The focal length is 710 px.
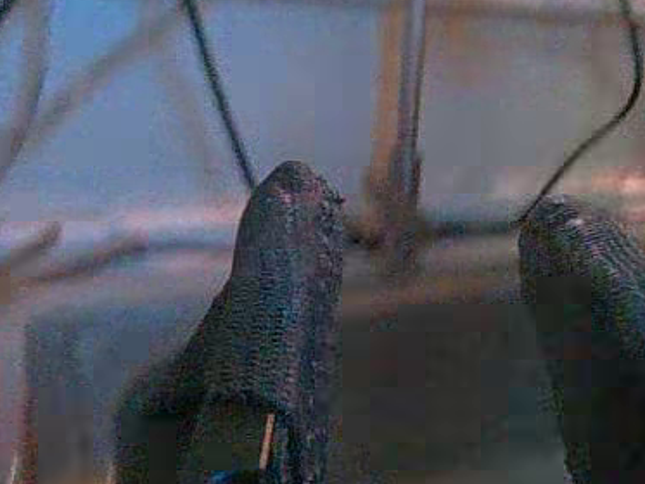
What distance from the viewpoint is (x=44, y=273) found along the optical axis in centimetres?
46.2

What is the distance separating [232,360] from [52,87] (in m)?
0.408

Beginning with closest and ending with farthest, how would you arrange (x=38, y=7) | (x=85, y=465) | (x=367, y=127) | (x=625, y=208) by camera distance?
(x=85, y=465) < (x=38, y=7) < (x=367, y=127) < (x=625, y=208)

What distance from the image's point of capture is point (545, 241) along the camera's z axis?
9.2cm

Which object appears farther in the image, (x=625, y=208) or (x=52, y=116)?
(x=625, y=208)

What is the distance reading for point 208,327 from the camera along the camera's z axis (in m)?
0.072

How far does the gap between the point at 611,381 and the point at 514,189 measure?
21.73 inches

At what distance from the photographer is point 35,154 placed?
17.32 inches

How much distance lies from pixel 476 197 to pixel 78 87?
1.066 ft

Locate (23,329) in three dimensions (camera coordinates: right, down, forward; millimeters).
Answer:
(-169, 49, 411)

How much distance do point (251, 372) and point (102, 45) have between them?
1.362ft

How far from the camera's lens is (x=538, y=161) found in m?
0.602

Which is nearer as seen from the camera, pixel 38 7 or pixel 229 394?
pixel 229 394

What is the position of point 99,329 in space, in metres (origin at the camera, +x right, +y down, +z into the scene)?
(-0.128, 0.050, 0.416)

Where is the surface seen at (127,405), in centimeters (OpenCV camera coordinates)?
(-9.5, 8.0, 35.6)

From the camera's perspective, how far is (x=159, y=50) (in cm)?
45.0

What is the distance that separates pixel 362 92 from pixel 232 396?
1.529 ft

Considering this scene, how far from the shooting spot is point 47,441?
324 mm

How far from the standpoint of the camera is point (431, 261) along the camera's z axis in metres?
0.537

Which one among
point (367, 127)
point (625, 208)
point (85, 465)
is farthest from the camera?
point (625, 208)

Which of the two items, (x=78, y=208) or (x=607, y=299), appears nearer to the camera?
(x=607, y=299)

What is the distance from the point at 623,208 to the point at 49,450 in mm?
537

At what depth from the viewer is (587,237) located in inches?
3.33
